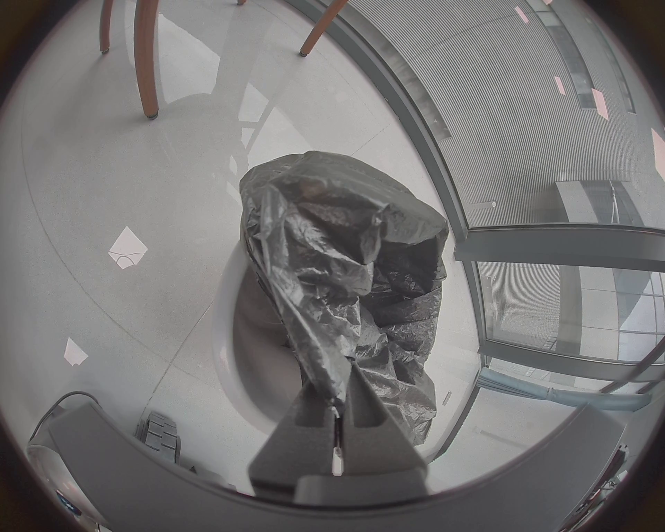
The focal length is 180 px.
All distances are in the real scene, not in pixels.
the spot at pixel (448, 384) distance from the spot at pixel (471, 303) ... 59 centimeters
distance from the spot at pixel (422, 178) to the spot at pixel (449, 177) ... 16 centimeters
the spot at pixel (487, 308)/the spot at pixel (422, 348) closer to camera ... the spot at pixel (422, 348)
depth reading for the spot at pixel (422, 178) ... 60 centimeters
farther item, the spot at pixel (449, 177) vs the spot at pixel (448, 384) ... the spot at pixel (448, 384)
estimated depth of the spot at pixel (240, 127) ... 26 centimeters
